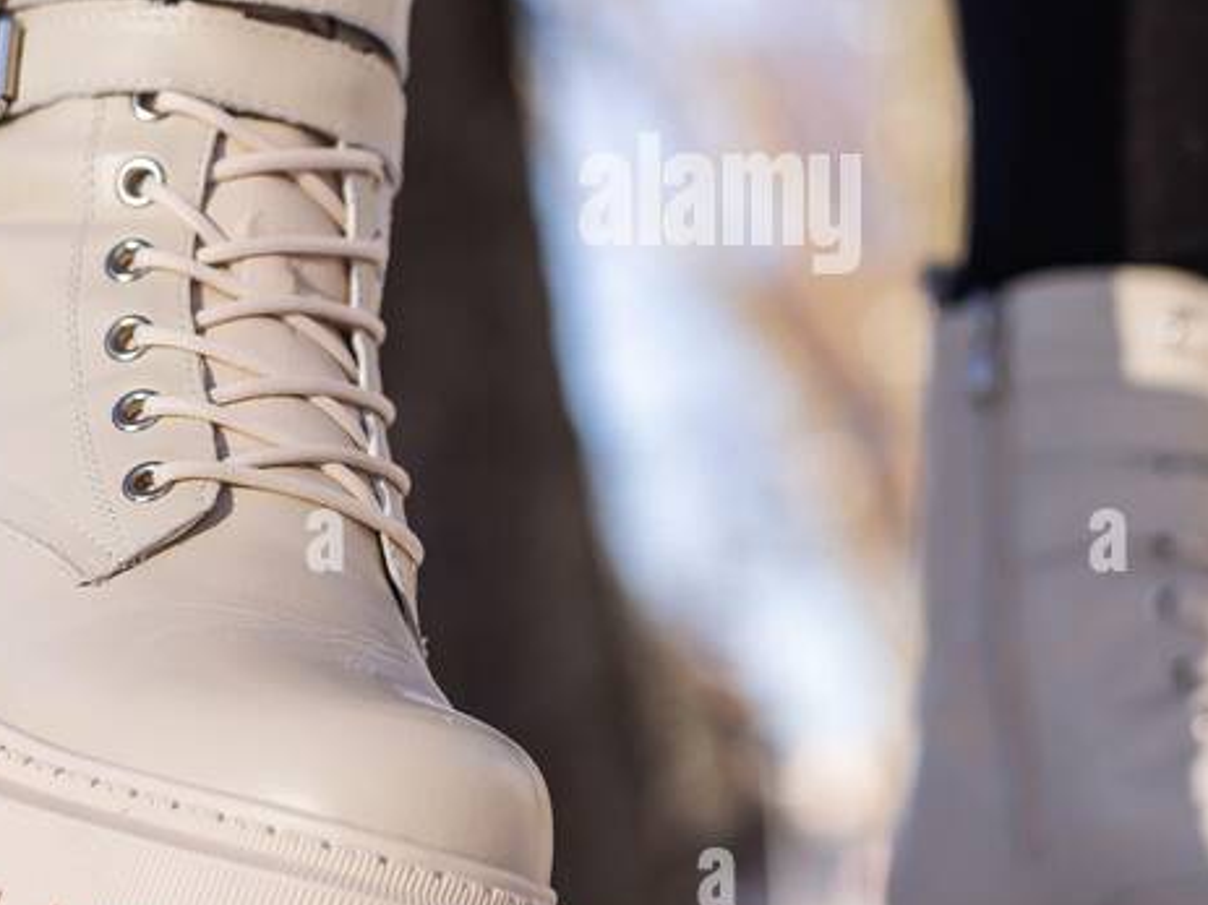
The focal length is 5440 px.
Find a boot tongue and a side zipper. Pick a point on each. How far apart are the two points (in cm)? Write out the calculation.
Boot tongue: at (285, 202), depth ≈ 121.0 cm
Side zipper: at (1003, 580), depth ≈ 147.7 cm
Offset in the image plane ≈ 19.9 cm
Depth offset = 147.7 - 121.0 = 26.7 cm
Distance = sqrt(offset in the image plane^2 + depth offset^2) = sqrt(19.9^2 + 26.7^2) = 33.3 cm
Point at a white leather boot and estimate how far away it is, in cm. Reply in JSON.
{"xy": [150, 457], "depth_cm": 118.0}
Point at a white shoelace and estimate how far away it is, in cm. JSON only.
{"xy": [290, 251], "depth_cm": 120.8}
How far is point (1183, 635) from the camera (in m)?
1.45
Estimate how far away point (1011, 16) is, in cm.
148.3
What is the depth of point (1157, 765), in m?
1.44
